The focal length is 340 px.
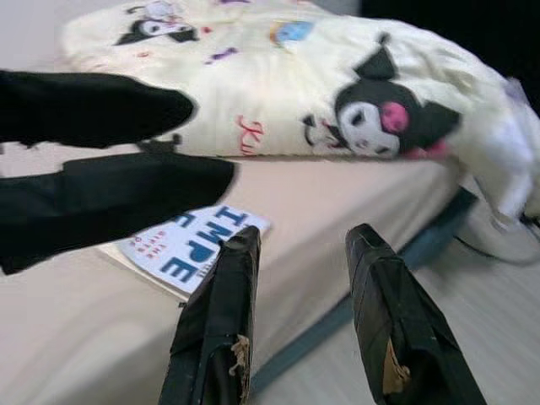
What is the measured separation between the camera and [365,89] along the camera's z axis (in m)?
0.480

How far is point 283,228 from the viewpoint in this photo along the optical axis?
445 millimetres

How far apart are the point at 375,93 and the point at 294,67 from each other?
130mm

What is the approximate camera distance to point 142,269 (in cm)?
41.7

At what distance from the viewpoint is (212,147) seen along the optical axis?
517 millimetres

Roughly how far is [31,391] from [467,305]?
0.832m

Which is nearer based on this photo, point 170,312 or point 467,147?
point 170,312

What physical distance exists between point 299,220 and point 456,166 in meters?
0.287

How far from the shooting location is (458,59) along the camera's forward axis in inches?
18.29

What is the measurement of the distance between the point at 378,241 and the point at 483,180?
1.709ft

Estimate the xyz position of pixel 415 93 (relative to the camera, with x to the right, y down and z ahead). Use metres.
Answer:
(0.202, -0.149, 0.477)

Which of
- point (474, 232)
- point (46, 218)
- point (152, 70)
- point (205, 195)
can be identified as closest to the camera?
point (46, 218)

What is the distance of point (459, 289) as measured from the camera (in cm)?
81.5

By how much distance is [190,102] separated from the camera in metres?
0.153

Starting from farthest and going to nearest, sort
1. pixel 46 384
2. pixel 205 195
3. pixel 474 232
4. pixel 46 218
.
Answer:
1. pixel 474 232
2. pixel 46 384
3. pixel 205 195
4. pixel 46 218

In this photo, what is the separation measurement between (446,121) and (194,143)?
1.198 feet

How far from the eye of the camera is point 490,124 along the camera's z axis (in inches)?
18.12

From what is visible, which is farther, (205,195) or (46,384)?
(46,384)

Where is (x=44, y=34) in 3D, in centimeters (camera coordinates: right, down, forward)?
(-55.5, -40.4, 83.1)

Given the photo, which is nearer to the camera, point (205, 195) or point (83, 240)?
point (83, 240)

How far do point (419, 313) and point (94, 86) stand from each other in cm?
13.2

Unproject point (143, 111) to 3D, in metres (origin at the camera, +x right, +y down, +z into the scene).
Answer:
(-0.054, -0.037, 0.143)

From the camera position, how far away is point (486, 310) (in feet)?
2.567
